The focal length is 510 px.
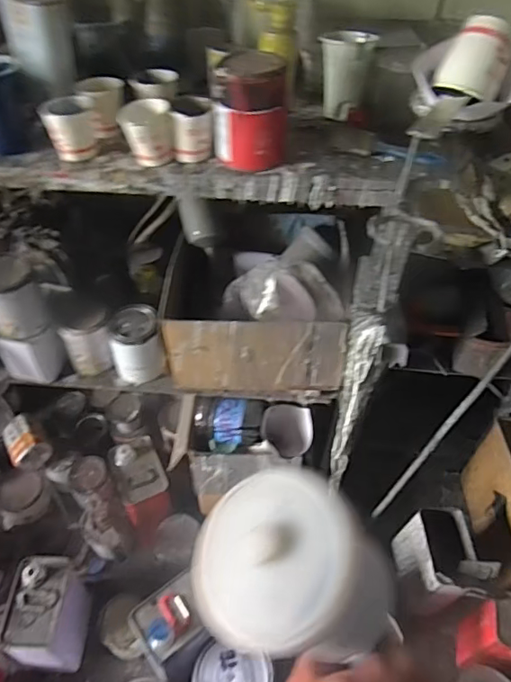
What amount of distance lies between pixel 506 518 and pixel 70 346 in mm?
1096

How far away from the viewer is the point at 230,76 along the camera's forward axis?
670 mm

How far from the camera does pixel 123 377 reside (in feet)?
3.553

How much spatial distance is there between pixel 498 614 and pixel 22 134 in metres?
1.297

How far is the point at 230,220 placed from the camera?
3.543 feet

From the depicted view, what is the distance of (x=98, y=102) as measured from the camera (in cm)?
77.3

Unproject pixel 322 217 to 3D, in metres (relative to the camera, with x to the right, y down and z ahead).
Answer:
(0.153, -0.284, 1.152)

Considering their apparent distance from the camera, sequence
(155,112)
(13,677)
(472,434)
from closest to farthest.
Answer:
(155,112) → (13,677) → (472,434)

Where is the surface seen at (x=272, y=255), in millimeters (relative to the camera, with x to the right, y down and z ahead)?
(37, -193, 1127)

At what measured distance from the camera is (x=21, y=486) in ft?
4.527

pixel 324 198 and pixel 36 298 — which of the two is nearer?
pixel 324 198

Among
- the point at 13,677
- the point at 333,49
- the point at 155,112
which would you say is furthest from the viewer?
the point at 13,677

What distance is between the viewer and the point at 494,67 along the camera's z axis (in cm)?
50.5

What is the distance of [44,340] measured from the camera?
1.025m

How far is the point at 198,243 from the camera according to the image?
109.1 centimetres

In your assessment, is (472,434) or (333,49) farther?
(472,434)

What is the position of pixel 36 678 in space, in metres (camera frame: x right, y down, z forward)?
(-0.489, 0.752, 1.148)

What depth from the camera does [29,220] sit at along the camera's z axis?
1207 millimetres

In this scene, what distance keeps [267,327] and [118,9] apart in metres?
0.688

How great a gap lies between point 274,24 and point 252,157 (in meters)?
0.262

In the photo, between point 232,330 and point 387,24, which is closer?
point 232,330

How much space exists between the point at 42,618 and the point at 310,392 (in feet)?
2.286

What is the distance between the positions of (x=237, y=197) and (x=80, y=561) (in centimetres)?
106.7
